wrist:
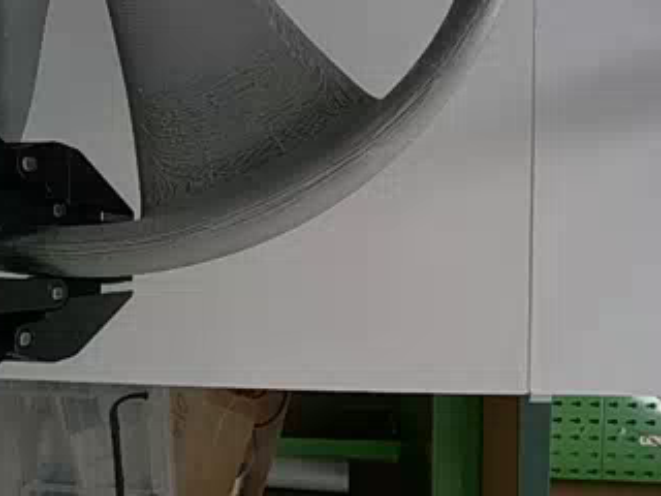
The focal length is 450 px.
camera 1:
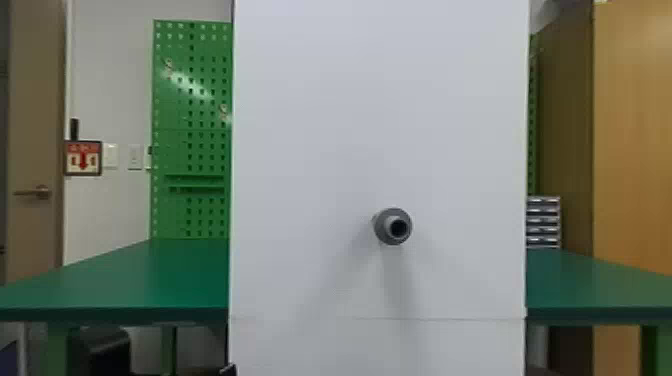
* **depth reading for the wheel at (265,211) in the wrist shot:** 119 millimeters
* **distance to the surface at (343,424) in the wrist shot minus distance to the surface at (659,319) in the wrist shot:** 812 millimeters
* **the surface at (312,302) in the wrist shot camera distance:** 424 millimeters
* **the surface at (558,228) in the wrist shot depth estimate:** 404 millimeters
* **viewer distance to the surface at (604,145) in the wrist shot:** 397 millimeters
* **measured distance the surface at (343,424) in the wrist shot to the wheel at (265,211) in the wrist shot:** 1204 millimeters
